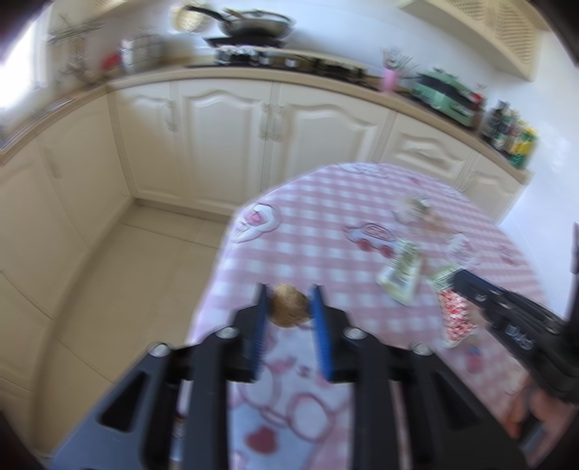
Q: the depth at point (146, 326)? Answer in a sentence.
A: Along the camera's viewing axis, point (146, 326) is 71 cm out.
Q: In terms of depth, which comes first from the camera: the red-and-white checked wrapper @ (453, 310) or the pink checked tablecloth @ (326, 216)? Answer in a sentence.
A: Of the red-and-white checked wrapper @ (453, 310) and the pink checked tablecloth @ (326, 216), nearest the camera position is the red-and-white checked wrapper.
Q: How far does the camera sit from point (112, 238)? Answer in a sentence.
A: Measured from the camera, point (112, 238) is 95 cm away.
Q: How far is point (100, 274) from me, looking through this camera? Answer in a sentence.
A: From where the picture was taken, point (100, 274) is about 80 cm away.
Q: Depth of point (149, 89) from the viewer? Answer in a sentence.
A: The range from the camera to point (149, 89) is 63 cm.
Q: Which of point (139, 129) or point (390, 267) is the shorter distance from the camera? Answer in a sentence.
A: In the depth comparison of point (139, 129) and point (390, 267), the closer one is point (390, 267).
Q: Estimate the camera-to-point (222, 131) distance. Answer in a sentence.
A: Along the camera's viewing axis, point (222, 131) is 76 cm out.
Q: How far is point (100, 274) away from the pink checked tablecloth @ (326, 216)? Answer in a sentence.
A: The straight-line distance between point (100, 274) and the pink checked tablecloth @ (326, 216) is 114 cm.
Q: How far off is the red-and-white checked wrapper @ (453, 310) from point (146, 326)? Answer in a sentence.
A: A string stretched from point (146, 326) to the red-and-white checked wrapper @ (453, 310) would measure 96 cm.
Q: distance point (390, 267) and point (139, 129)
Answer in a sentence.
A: Point (390, 267) and point (139, 129) are 110 cm apart.
